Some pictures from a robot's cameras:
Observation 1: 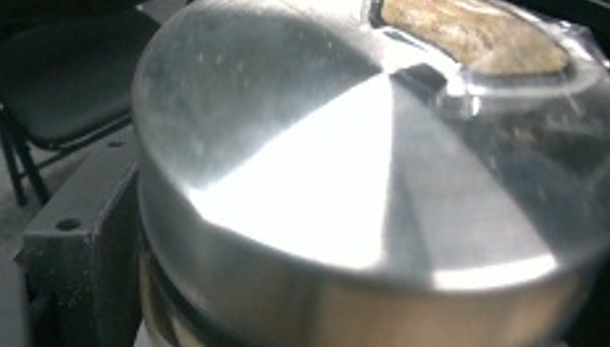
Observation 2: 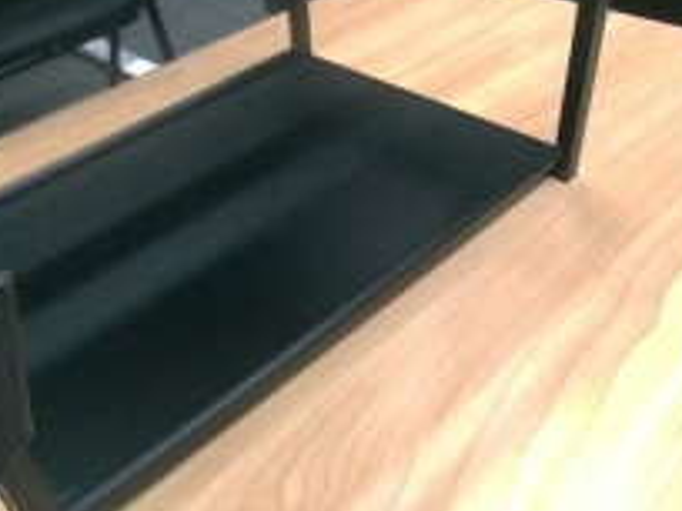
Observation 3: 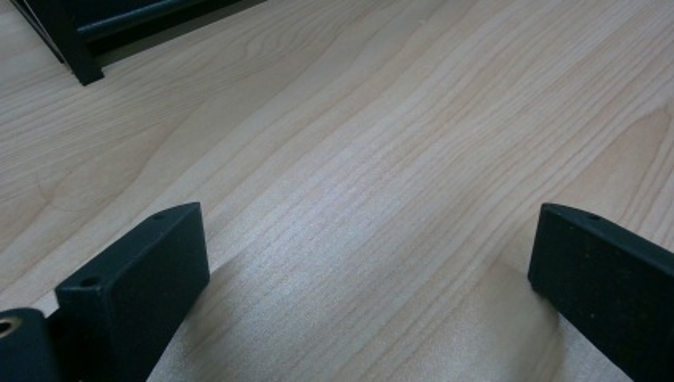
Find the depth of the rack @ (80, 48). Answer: 13.4 cm
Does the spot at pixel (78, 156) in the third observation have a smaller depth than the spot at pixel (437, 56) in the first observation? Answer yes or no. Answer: No
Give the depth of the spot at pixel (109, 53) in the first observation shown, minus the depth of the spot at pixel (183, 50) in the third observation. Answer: 94.9 cm
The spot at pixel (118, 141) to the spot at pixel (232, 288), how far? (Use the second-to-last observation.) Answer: 13.5 cm
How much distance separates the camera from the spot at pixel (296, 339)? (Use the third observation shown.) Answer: 8.6 cm
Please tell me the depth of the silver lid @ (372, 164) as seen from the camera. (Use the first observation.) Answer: 6.1 cm
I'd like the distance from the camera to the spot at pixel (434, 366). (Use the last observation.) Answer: 8.2 cm
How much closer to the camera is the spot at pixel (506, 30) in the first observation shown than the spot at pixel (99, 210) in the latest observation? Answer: 2.9 cm
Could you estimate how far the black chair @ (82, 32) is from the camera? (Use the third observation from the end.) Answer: 116.3 cm
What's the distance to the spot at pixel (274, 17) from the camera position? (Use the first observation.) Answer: 7.6 cm
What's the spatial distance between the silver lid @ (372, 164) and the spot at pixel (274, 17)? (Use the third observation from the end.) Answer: 2.7 cm
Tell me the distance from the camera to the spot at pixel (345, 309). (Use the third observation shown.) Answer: 9.0 cm
